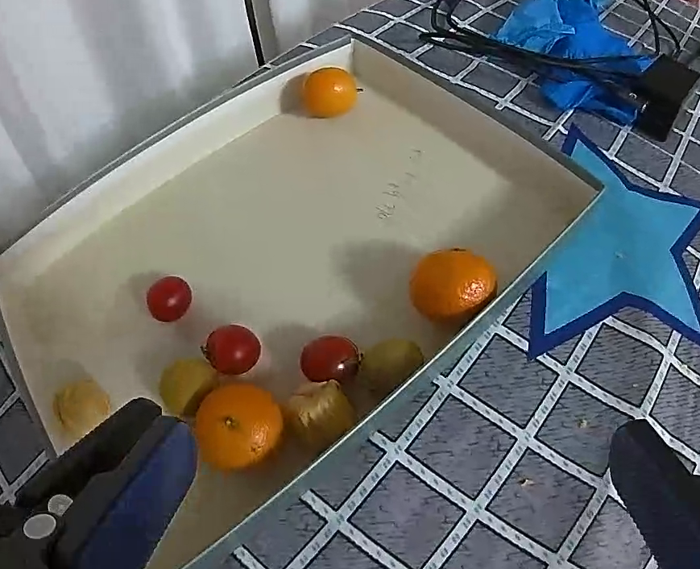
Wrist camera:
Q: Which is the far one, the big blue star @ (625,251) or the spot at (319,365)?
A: The big blue star @ (625,251).
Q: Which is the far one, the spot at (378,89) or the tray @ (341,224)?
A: The spot at (378,89).
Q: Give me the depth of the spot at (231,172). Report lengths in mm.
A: Around 296 millimetres.
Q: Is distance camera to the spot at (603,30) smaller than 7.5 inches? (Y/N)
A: N.
